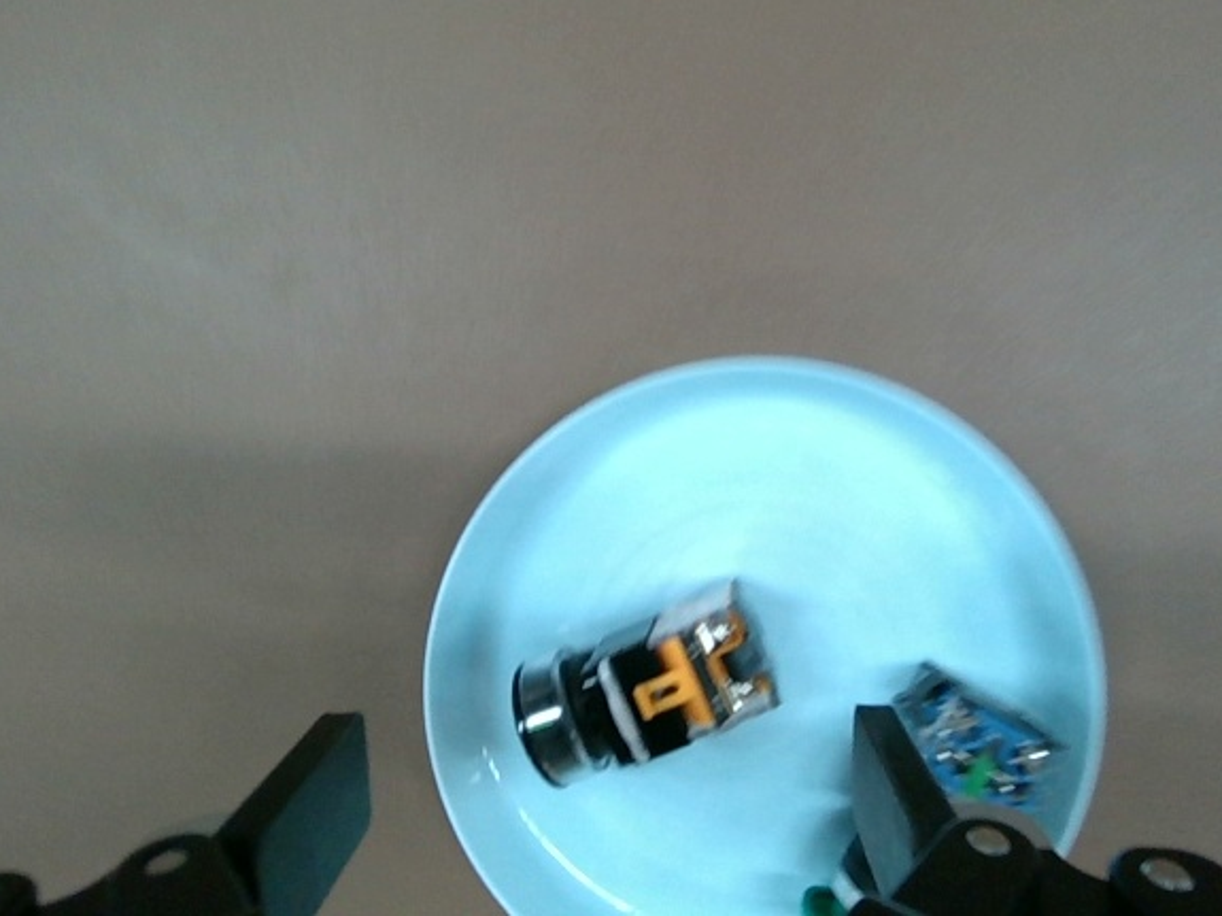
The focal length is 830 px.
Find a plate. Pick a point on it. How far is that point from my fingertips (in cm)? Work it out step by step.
Where the fingertips would meet: pixel (616, 726), depth ≈ 16.4 cm
Plate: pixel (885, 543), depth ≈ 23.8 cm
Ahead = object depth − fingertip depth = 23.8 − 16.4 = 7.4 cm
Right of the fingertips ≈ 7.3 cm
Down from the fingertips ≈ -2.5 cm
Straight-line distance = √(ahead² + right² + down²) = √(7.4² + 7.3² + (-2.5)²) = 10.7 cm
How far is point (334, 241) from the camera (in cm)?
25.0
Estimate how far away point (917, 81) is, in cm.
23.8
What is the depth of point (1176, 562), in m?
0.23
